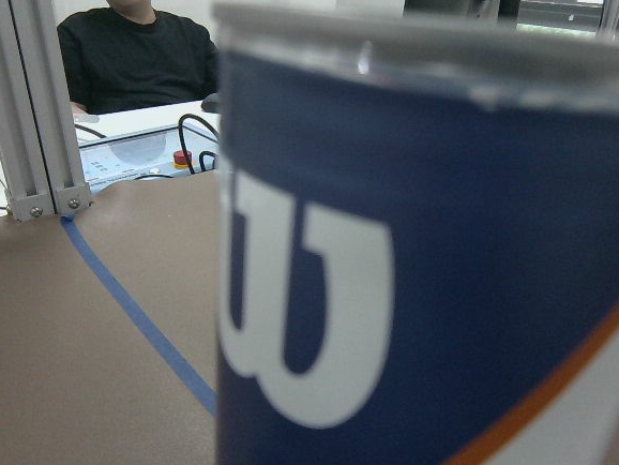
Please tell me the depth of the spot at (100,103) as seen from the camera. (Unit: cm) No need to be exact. 143 centimetres
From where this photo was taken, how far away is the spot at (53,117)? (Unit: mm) 441 millimetres
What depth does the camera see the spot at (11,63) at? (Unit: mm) 408 millimetres
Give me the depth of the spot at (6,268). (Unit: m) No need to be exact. 0.40 metres
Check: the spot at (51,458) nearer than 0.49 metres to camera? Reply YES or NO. YES
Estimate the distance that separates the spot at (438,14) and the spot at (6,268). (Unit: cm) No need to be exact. 84 centimetres
